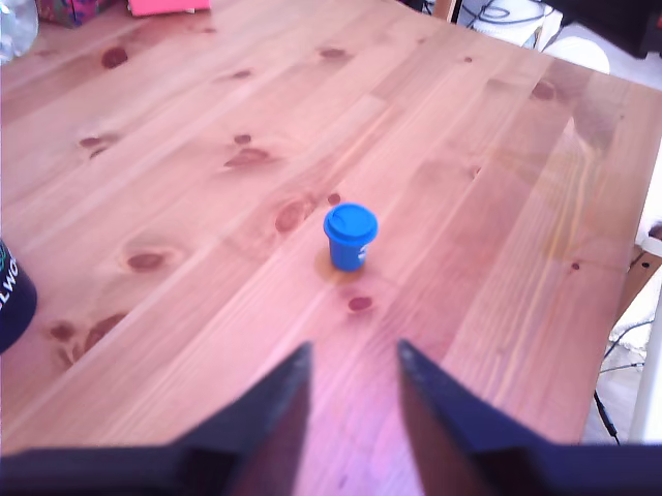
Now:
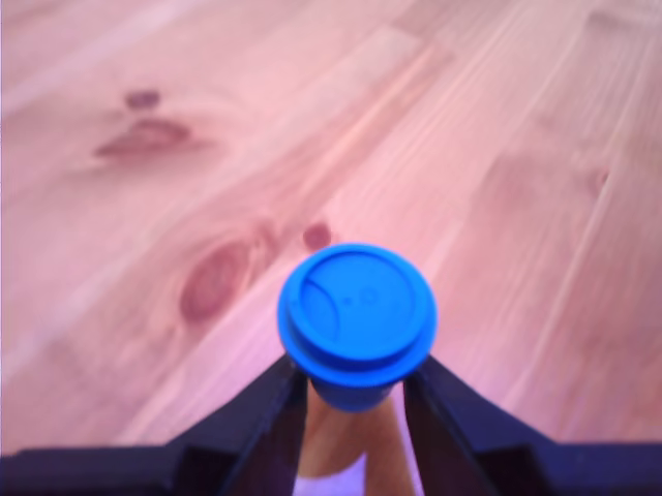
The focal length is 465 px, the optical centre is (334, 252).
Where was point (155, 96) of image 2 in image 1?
[248, 137]
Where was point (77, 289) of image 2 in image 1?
[230, 220]
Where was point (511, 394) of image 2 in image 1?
[420, 256]
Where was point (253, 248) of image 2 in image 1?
[305, 204]
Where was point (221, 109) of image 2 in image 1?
[282, 142]
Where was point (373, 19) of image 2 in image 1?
[360, 90]
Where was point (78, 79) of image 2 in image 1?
[207, 129]
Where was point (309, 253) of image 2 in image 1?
[331, 206]
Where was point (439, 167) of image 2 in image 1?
[393, 167]
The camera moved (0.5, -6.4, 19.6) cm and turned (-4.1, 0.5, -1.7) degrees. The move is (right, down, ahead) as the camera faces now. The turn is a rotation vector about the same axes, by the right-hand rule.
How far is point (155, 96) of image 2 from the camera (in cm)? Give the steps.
Match in image 1: (248, 137)
Lens distortion: small
Corrected for the turn = (248, 137) rotated by (4.1, -0.5, 1.7) degrees = (246, 98)
Disparity in x = 246 − 155 = 91 px
Pixels from centre = 246 − 334 = -88 px
Depth = (focal length × move right − pixels from centre × move ahead) / disparity = (465 × 0.5 − (-88) × 19.6) / 91 = (232.5 − (-1724.8)) / 91 = 1957.3 / 91 = 21.5 cm
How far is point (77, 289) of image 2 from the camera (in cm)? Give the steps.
Match in image 1: (230, 220)
Lens distortion: small
Corrected for the turn = (230, 220) rotated by (4.1, -0.5, 1.7) degrees = (226, 183)
Disparity in x = 226 − 77 = 149 px
Pixels from centre = 226 − 334 = -108 px
Depth = (focal length × move right − pixels from centre × move ahead) / disparity = (465 × 0.5 − (-108) × 19.6) / 149 = (232.5 − (-2116.8)) / 149 = 2349.3 / 149 = 15.8 cm
